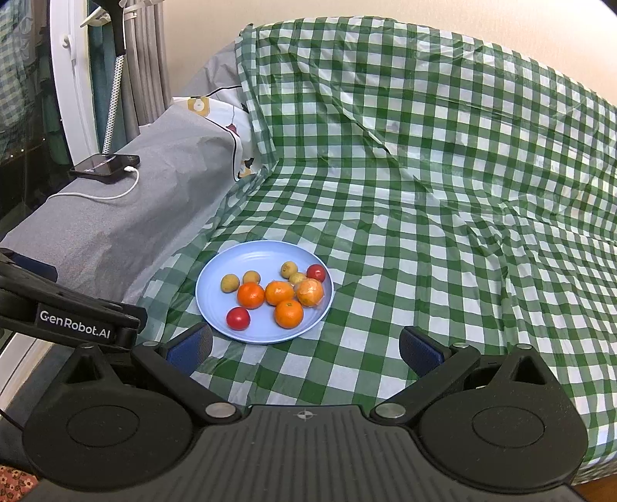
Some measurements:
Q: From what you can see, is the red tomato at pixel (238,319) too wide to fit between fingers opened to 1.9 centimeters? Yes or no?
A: yes
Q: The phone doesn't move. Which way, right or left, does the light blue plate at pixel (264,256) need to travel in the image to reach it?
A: left
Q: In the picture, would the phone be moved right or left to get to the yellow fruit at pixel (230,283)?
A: right
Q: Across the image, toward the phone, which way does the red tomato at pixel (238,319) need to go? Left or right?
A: left
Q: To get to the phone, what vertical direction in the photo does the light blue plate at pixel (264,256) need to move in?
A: up
